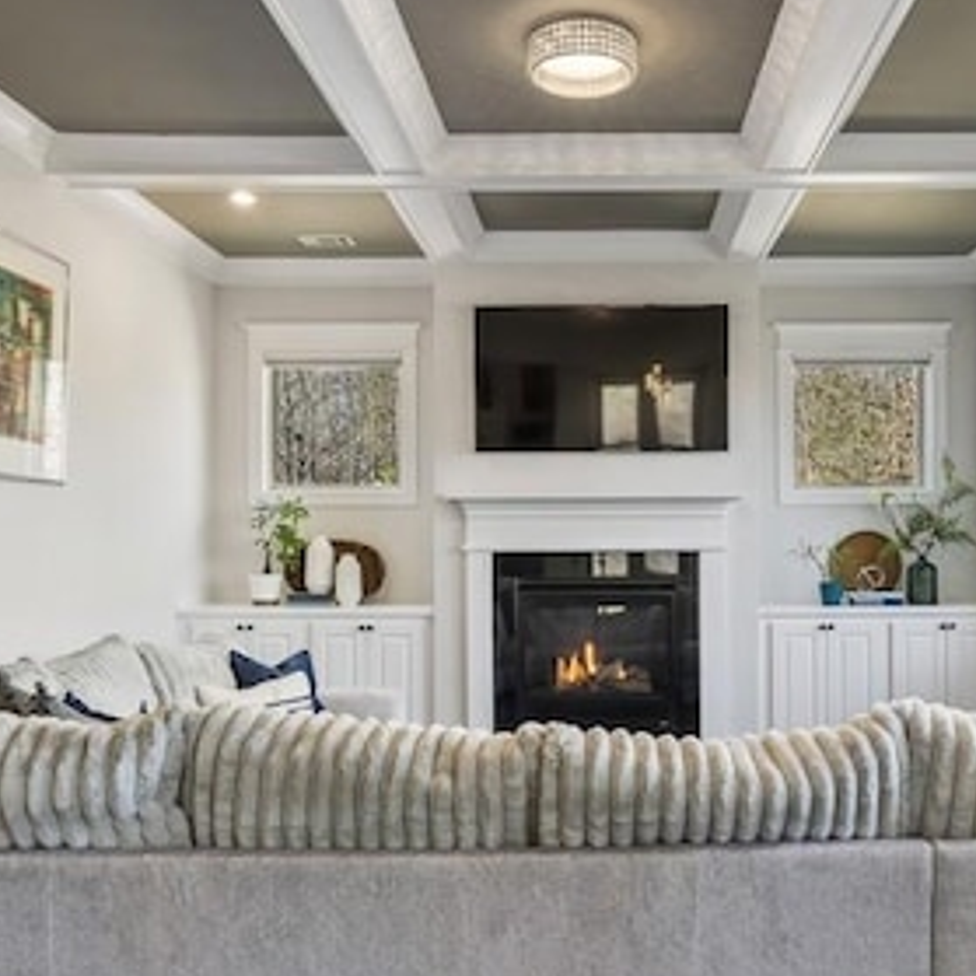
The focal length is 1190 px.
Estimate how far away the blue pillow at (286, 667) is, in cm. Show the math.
Edges: (234, 681), (317, 680)
Physical span ~ 29.6 cm
Span in pixels = sqrt((317 - 234)**2 + (681 - 680)**2) = 83 px
Depth = focal length * physical span / span in pixels = 1190 * 29.6 / 83 = 424.4 cm
